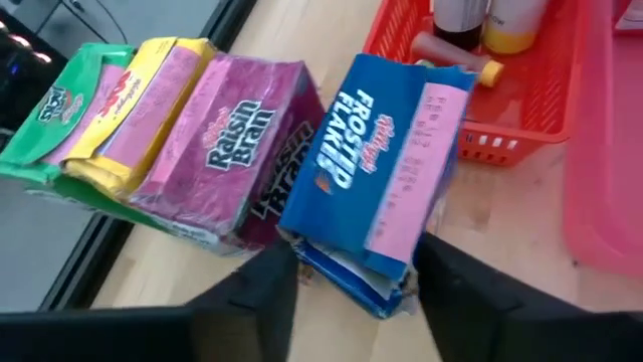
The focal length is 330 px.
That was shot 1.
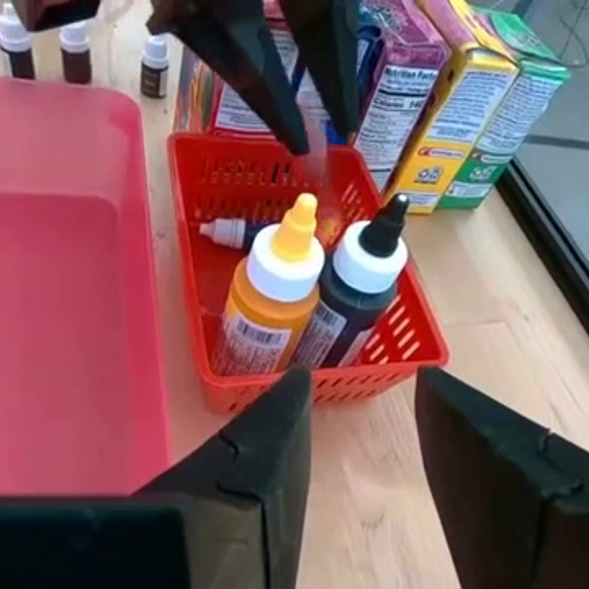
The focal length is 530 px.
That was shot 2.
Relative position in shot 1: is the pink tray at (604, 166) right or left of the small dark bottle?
right

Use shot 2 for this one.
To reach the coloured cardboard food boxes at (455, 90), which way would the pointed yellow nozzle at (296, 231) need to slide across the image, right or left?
right

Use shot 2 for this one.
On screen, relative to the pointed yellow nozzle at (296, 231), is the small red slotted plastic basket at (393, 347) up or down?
down

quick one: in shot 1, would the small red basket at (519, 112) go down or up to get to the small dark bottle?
up

